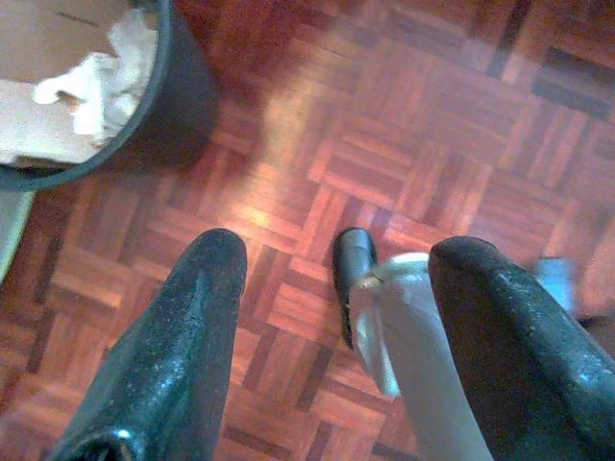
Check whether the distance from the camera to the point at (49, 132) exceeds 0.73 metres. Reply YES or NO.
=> NO
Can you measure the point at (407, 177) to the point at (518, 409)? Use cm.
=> 60.0 centimetres
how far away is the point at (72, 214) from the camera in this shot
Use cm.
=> 67.5 centimetres
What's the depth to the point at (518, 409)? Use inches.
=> 2.5 inches
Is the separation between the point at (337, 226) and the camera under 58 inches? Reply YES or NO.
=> YES
